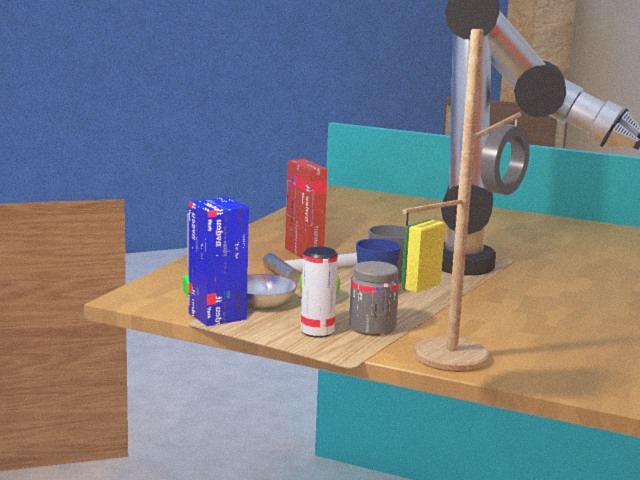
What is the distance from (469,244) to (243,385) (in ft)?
4.877

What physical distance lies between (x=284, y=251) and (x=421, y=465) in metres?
0.933

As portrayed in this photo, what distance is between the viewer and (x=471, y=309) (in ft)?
5.775

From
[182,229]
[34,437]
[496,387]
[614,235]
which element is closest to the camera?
[496,387]

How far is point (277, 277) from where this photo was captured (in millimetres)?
1775

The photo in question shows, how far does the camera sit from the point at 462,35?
5.985 ft

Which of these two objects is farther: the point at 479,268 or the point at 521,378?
the point at 479,268

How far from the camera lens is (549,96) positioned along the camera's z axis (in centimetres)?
187.0

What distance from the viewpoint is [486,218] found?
1904 millimetres

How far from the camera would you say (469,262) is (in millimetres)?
1923

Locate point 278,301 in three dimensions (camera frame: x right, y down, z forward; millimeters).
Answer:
(-68, 101, 1691)

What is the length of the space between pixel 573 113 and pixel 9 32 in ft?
9.339

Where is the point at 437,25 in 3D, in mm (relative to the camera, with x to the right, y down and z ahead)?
(557, -1017, 4902)

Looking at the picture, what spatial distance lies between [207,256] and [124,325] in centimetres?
20.7

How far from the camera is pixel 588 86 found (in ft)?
15.546

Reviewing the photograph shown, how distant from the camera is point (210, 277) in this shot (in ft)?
5.280
